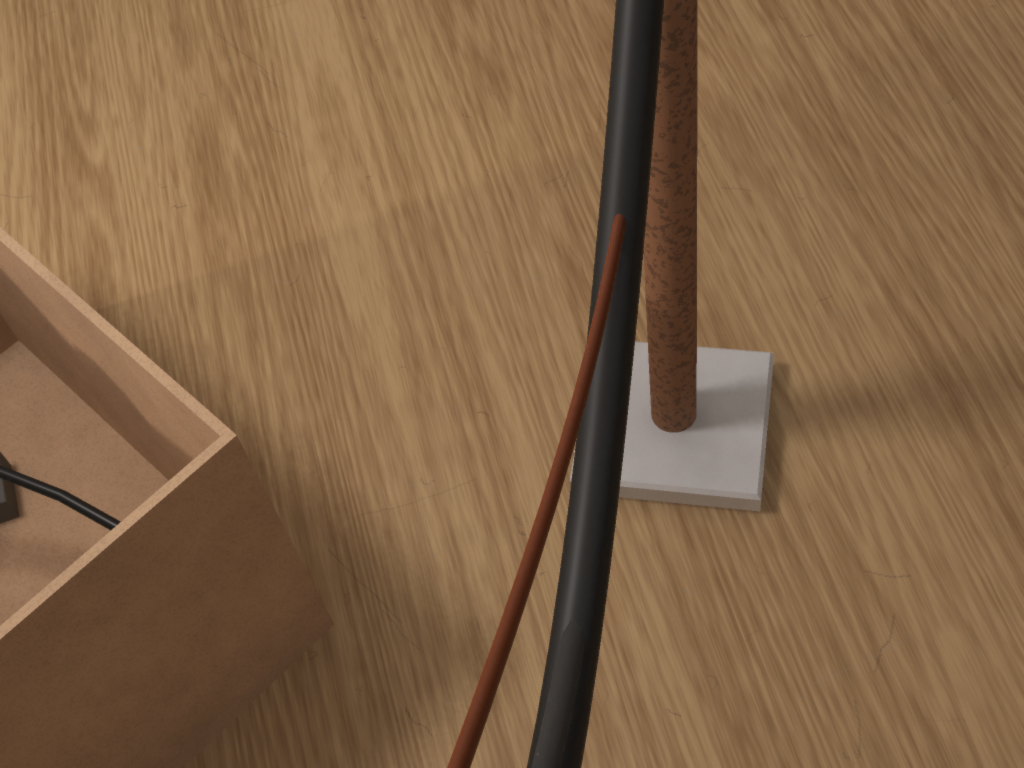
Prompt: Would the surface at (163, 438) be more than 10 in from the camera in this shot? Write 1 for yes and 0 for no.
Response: 1

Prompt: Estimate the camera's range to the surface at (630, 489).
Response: about 26.4 in

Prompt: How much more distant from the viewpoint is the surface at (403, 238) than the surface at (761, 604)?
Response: about 5.6 in

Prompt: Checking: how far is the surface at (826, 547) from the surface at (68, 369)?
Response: about 14.9 in

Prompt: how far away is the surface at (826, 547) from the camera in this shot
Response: about 25.8 in

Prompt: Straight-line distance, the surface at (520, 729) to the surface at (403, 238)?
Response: about 11.5 in

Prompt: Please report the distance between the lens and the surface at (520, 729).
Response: about 24.5 in

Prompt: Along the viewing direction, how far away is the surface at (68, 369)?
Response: about 27.7 in

